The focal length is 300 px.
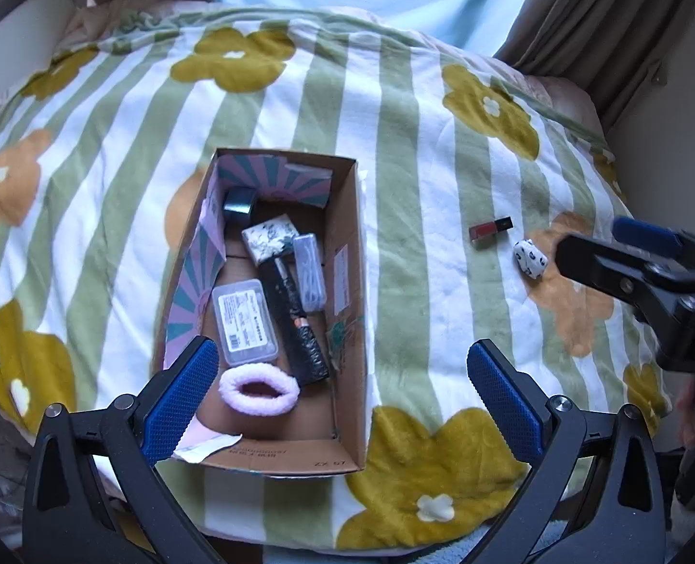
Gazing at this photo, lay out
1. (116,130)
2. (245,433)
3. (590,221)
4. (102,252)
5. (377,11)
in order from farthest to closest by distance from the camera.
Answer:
(377,11), (590,221), (116,130), (102,252), (245,433)

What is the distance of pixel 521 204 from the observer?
46.5cm

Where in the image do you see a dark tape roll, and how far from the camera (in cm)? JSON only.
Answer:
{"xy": [238, 204], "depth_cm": 33.5}

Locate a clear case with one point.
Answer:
(244, 323)

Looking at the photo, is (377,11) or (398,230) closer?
(398,230)

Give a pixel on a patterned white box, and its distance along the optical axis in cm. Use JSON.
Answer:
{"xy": [269, 238], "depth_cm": 34.3}

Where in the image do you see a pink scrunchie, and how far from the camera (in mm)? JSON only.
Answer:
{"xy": [260, 389], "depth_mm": 278}

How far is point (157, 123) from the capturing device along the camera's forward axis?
0.366 metres

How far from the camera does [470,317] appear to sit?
39.4 centimetres

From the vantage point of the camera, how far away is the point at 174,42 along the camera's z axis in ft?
1.458

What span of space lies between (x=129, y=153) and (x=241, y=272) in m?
0.290

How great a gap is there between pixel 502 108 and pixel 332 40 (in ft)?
1.354

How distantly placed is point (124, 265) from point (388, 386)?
0.363 m

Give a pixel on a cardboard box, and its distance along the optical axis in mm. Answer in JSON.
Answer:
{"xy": [346, 269], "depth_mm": 293}

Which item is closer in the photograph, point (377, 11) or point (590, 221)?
point (590, 221)

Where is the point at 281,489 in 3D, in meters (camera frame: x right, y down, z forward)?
(-0.068, 0.224, 0.255)

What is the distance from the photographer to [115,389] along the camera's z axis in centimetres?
24.8

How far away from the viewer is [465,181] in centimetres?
45.9

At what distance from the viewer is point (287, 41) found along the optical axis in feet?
1.570

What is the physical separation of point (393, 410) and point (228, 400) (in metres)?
0.177

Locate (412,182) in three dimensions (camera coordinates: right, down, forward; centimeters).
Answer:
(10.4, -15.7, 44.4)

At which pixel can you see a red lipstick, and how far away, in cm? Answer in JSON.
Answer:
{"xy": [491, 229], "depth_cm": 43.4}

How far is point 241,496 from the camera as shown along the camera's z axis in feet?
0.798
